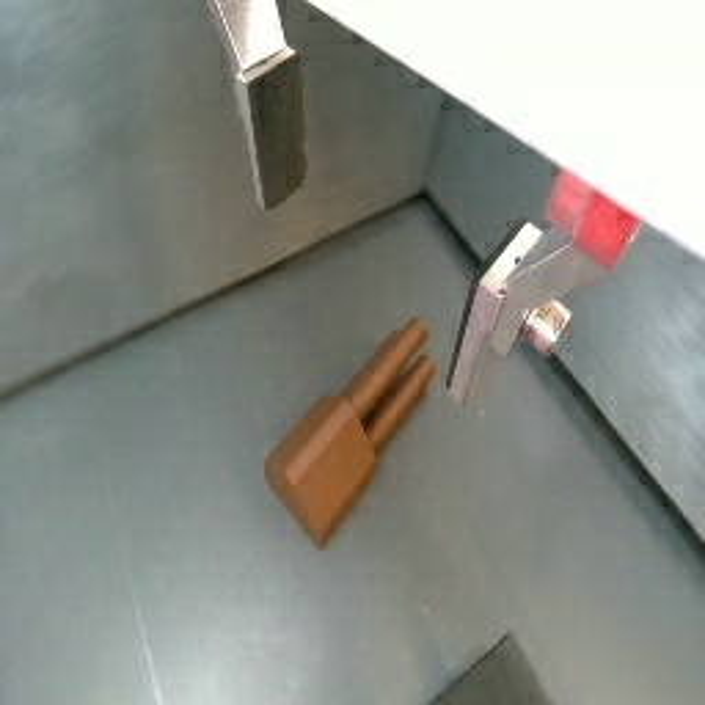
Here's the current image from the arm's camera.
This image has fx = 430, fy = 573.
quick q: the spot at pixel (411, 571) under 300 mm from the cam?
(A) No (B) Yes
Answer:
(B) Yes
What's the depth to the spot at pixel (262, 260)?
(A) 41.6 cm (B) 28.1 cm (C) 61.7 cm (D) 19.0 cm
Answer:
(B) 28.1 cm
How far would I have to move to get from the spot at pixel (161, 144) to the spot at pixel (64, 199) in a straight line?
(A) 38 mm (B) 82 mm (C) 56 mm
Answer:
(C) 56 mm
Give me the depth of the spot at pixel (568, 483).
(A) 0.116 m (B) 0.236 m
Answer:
(B) 0.236 m
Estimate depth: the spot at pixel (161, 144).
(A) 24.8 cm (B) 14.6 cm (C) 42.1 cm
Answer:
(A) 24.8 cm
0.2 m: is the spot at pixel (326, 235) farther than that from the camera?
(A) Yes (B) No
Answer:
(A) Yes
